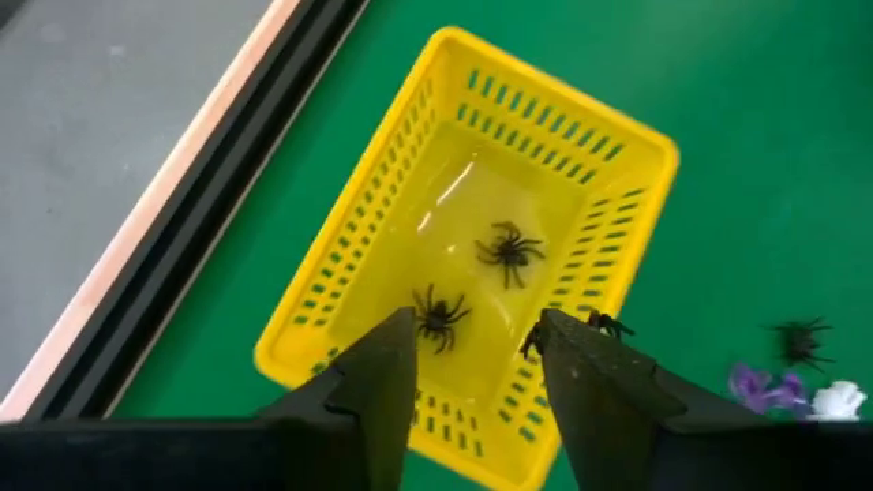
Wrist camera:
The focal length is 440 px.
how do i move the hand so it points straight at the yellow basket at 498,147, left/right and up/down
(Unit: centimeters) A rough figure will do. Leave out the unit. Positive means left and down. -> -2, -3
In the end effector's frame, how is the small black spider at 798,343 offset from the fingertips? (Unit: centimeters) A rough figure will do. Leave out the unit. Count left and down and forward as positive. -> -18, 7, 10
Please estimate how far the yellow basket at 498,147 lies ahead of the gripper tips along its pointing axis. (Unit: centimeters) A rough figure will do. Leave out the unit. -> 13
